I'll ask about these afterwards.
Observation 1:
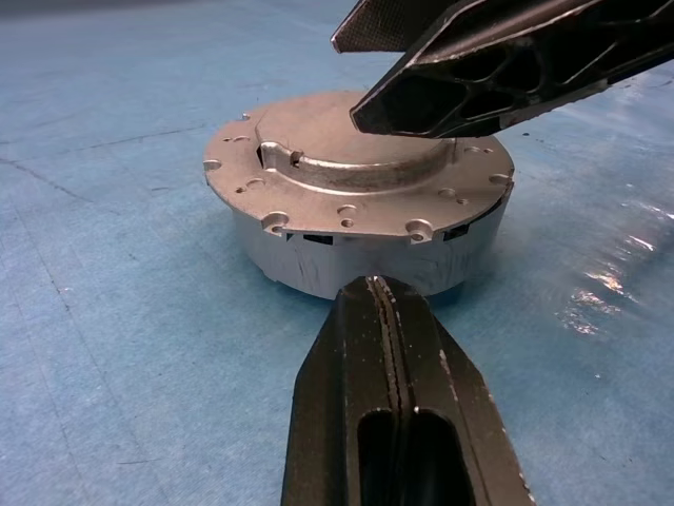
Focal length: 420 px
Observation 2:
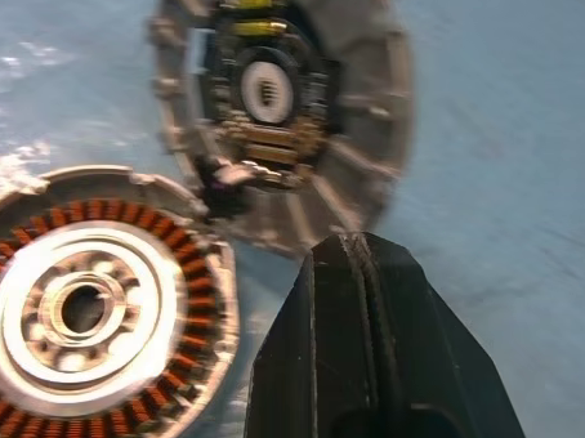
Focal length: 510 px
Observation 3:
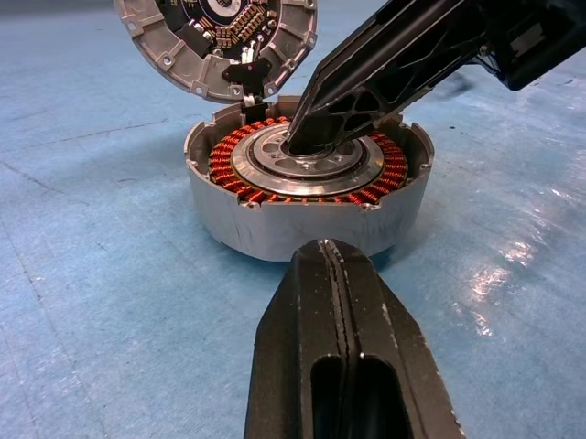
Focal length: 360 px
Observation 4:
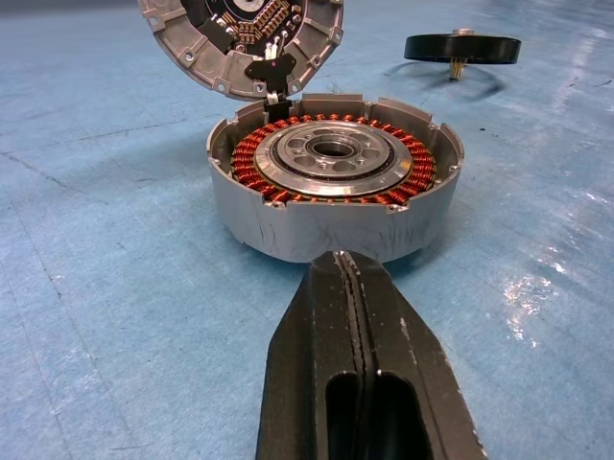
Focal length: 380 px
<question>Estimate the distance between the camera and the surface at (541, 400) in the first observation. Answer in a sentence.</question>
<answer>The camera is 10.8 cm from the surface at (541, 400) in the first observation.</answer>
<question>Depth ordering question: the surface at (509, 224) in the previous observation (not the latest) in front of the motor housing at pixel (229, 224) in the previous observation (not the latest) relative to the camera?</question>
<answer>no</answer>
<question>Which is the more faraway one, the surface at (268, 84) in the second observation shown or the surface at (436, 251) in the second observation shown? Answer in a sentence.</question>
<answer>My answer is the surface at (436, 251) in the second observation shown.</answer>
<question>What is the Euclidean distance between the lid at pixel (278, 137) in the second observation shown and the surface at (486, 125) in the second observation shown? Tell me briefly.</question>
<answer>About 12.8 cm apart.</answer>
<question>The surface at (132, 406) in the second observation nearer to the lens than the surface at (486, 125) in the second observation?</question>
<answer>yes</answer>
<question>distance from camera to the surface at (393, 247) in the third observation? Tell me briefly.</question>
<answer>Around 14.5 cm.</answer>
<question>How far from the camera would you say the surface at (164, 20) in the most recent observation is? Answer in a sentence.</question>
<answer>It's about 14.9 cm away.</answer>
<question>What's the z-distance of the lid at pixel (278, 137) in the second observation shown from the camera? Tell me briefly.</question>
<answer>Around 13.6 cm.</answer>
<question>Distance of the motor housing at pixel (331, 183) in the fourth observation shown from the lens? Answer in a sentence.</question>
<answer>It's 13.0 cm away.</answer>
